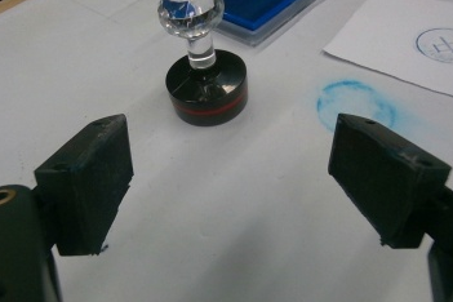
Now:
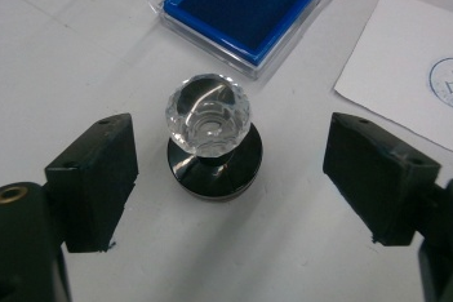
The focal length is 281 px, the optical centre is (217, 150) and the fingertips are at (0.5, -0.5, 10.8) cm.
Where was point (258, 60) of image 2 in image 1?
[255, 27]
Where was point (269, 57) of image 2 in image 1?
[265, 28]
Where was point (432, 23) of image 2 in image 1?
[419, 7]
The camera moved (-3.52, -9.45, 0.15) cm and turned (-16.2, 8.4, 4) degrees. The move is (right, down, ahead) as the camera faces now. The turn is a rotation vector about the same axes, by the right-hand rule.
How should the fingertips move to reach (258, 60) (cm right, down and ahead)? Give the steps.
In image 1: (255, 27)
Lens distortion: small
With the camera's turn undone = (255, 27) rotated by (16.2, -8.4, -4) degrees = (203, -84)
Disparity in y = -84 - 60 = -144 px
Pixels from centre = -84 - 150 = -234 px
Depth = (focal length * move down - pixels from centre * move ahead) / disparity = (281 * (-9.45) - (-234) * 0.15) / (-144) = (-2655.45 - (-35.1)) / (-144) = -2620.35 / (-144) = 18.2 cm
Right of the camera = (x - centre x) * depth / focal length = (258 - 217) * 18.2 / 281 = 2.7 cm
Down from the camera = (y - centre y) * depth / focal length = (60 - 150) * 18.2 / 281 = -5.8 cm
Offset = (right, down, depth) - fingertips = (2.7, -5.8, 18.2) - (0.5, -0.5, 10.8) = (2.2, -5.3, 7.4) cm
Is that point where the fingertips would close? no
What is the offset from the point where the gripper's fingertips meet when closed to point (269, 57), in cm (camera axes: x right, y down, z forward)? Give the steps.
In image 1: (265, 28)
Lens distortion: small
With the camera's turn undone = (265, 28) rotated by (16.2, -8.4, -4) degrees = (215, -83)
Disparity in y = -83 - 57 = -140 px
Pixels from centre = -83 - 150 = -233 px
Depth = (focal length * move down - pixels from centre * move ahead) / disparity = (281 * (-9.45) - (-233) * 0.15) / (-140) = (-2655.45 - (-34.95)) / (-140) = -2620.5 / (-140) = 18.7 cm
Right of the camera = (x - centre x) * depth / focal length = (269 - 217) * 18.7 / 281 = 3.5 cm
Down from the camera = (y - centre y) * depth / focal length = (57 - 150) * 18.7 / 281 = -6.2 cm
Offset = (right, down, depth) - fingertips = (3.5, -6.2, 18.7) - (0.5, -0.5, 10.8) = (3.0, -5.7, 7.9) cm
Is that point where the fingertips would close? no
